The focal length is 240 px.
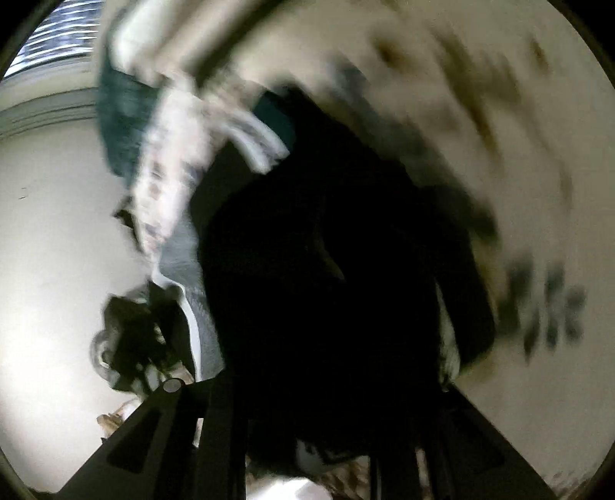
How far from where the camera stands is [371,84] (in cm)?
10.5

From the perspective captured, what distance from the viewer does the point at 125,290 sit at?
1.43 meters

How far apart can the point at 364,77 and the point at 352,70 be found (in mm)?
11

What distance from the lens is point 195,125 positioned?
0.799ft

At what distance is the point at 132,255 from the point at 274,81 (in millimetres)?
2002

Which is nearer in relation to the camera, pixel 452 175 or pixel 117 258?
pixel 452 175

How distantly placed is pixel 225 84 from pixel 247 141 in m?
0.12

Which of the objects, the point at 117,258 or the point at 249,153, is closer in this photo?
the point at 249,153

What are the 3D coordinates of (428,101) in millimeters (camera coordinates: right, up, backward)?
(60, 81, -90)

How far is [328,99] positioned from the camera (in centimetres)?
12.4

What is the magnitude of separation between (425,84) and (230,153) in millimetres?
143

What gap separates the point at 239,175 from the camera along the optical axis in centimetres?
15.5

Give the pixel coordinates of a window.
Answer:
[53, 42]

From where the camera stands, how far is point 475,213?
9.0cm

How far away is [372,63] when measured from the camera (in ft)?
0.33

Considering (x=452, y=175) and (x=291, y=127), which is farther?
(x=291, y=127)

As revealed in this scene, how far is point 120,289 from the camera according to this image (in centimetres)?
139.5

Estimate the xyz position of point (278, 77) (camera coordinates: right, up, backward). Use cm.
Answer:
(-2.6, 14.4, -14.5)
